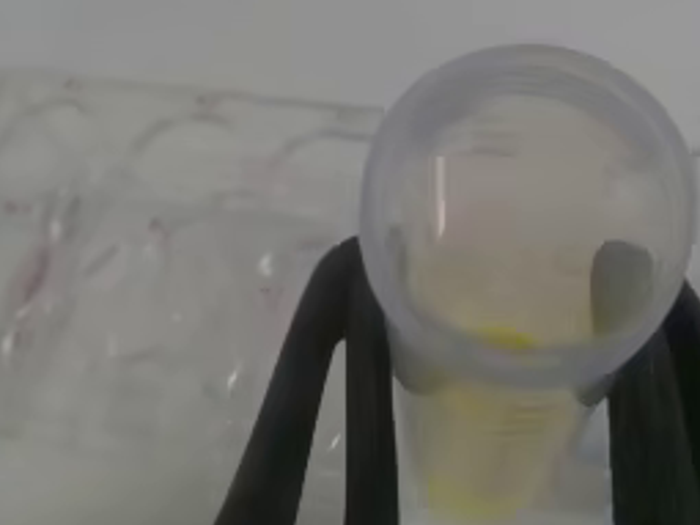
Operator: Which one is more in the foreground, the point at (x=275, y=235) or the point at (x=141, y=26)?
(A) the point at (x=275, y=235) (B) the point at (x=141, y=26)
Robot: (A) the point at (x=275, y=235)
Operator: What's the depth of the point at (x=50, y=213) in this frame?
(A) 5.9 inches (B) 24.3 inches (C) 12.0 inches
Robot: (C) 12.0 inches
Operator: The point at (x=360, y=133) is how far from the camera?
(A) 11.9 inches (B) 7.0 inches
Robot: (A) 11.9 inches
